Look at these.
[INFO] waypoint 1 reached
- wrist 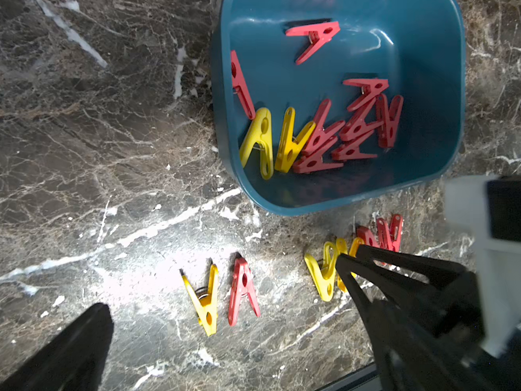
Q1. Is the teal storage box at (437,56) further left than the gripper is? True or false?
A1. False

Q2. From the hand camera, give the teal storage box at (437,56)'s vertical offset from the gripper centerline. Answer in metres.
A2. 0.057 up

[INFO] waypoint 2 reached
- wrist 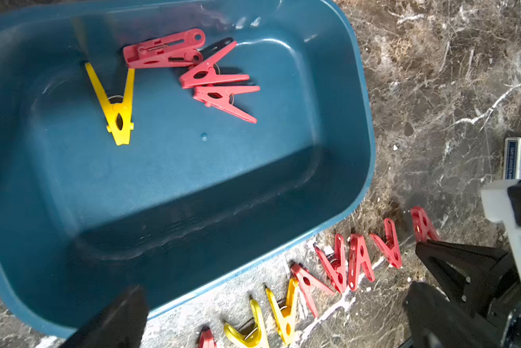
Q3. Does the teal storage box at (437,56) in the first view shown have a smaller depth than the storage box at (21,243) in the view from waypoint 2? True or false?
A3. False

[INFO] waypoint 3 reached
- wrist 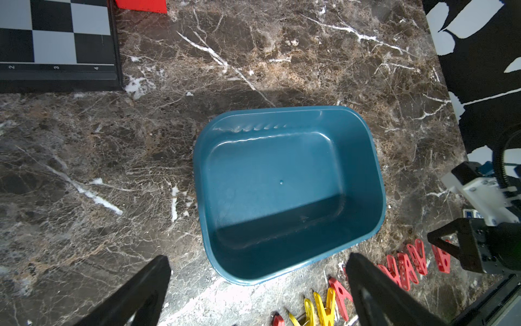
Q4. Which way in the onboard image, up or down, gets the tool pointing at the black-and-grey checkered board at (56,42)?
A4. up

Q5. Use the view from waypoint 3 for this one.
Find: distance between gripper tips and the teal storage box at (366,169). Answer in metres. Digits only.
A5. 0.241

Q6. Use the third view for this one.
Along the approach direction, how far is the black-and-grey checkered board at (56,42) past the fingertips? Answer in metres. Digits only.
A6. 0.148

